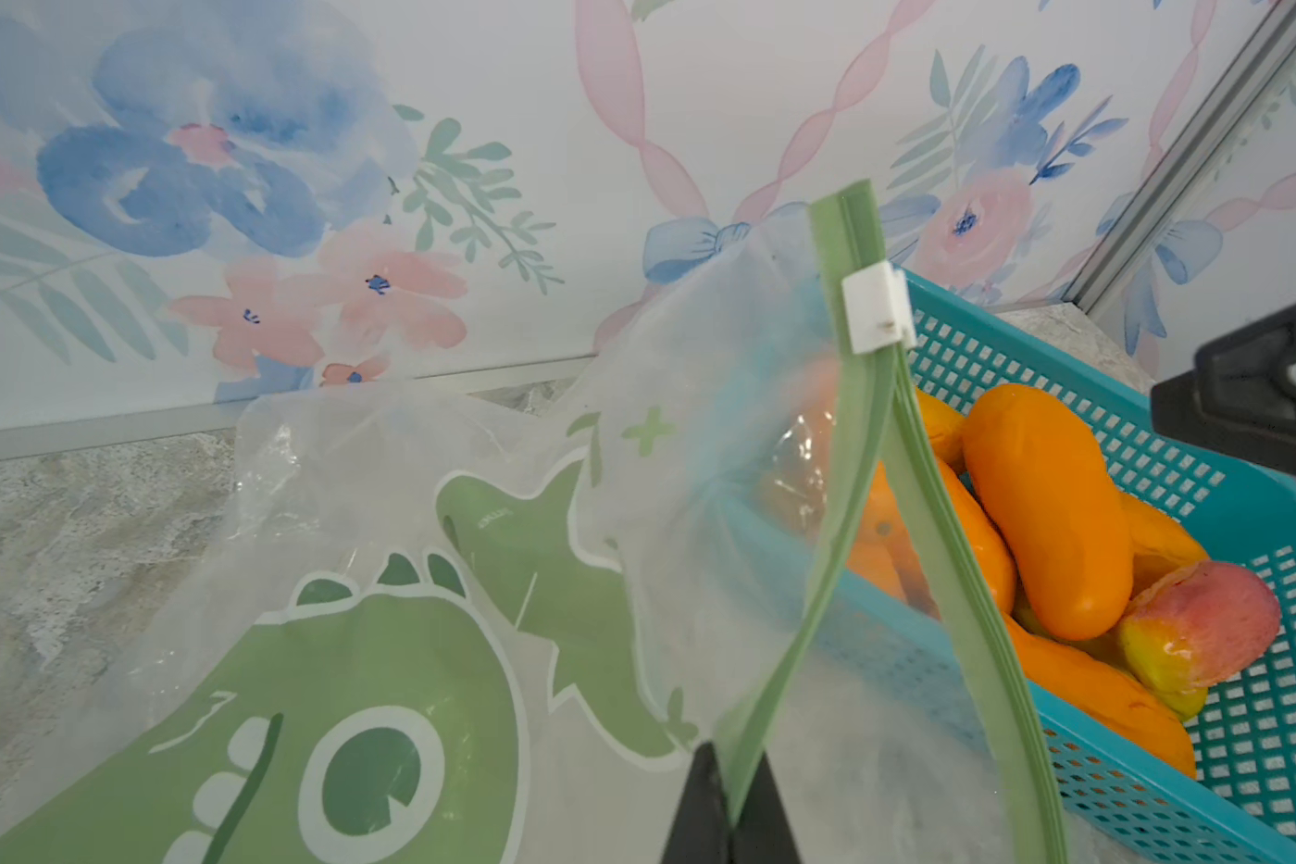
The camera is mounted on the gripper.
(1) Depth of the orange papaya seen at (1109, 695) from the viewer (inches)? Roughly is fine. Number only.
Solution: 12
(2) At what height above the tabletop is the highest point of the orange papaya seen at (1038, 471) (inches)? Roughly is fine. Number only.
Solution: 4
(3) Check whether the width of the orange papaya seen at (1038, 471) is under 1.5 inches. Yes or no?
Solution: no
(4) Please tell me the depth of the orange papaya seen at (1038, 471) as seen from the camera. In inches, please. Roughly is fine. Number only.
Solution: 14
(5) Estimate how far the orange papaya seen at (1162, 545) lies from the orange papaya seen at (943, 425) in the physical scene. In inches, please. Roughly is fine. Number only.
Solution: 6
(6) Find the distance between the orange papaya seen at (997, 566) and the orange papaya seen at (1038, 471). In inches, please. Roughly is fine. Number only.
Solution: 2
